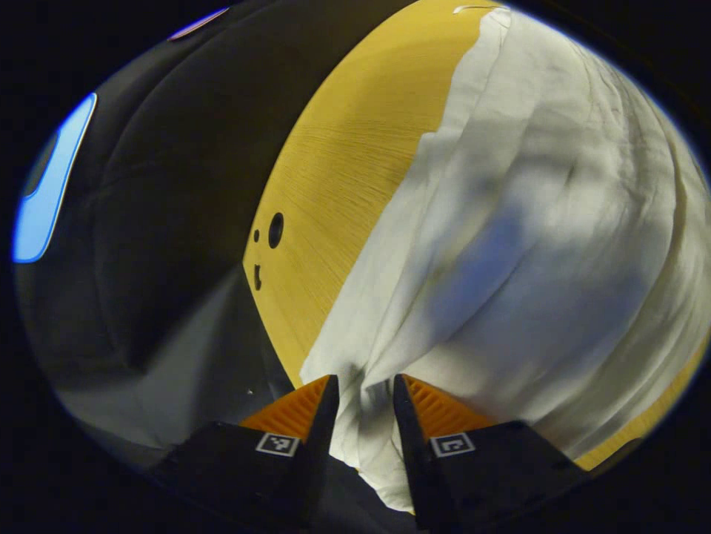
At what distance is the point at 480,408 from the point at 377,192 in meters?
0.172

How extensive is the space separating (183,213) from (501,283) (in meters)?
0.398

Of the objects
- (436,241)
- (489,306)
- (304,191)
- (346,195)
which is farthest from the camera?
(304,191)

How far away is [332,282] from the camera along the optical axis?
0.203 m

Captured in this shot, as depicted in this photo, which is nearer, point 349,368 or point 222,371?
point 349,368

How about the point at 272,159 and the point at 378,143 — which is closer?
the point at 378,143

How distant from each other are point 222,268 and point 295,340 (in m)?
0.284

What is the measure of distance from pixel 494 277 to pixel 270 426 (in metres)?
0.116

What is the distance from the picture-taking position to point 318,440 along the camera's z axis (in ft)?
0.210

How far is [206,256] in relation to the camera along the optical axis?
37.4 centimetres

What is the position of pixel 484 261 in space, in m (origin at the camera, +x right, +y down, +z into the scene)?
(0.056, -0.003, 0.092)

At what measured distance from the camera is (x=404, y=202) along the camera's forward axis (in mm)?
141

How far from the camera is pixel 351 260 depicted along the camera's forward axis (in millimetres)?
185

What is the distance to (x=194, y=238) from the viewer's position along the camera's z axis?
33.2 cm

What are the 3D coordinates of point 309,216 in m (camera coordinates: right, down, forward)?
(-0.050, -0.062, 0.248)

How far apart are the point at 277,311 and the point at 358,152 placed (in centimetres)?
23.0

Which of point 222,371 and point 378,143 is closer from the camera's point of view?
point 378,143

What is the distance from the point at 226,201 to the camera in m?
0.346

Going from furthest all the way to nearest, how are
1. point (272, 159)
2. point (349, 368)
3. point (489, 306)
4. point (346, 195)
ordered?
point (272, 159) → point (346, 195) → point (349, 368) → point (489, 306)

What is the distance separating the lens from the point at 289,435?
6.4 centimetres

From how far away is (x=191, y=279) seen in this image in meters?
0.367

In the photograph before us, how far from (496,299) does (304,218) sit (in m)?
0.221

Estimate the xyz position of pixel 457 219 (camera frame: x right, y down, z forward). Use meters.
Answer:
(0.050, -0.027, 0.107)
